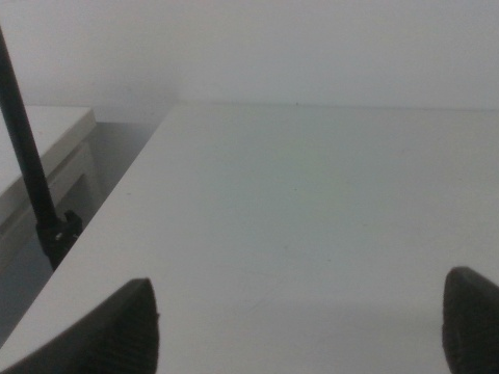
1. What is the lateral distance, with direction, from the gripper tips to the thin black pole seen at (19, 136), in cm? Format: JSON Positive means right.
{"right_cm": -24.6}
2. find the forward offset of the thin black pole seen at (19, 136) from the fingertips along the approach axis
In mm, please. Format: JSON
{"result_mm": 317}
